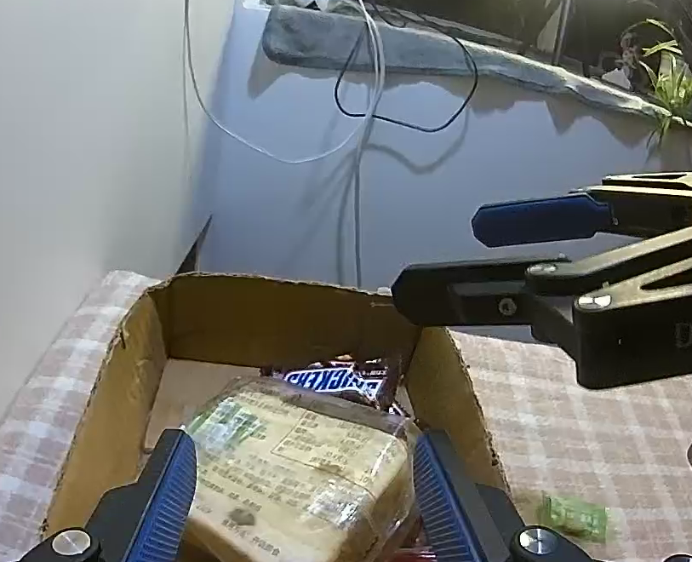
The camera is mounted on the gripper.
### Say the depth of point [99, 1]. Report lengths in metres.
0.282 metres

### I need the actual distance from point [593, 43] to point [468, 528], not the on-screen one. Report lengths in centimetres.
157.0 centimetres

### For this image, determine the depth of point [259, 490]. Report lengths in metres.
0.187 metres

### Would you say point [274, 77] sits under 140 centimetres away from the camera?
Yes

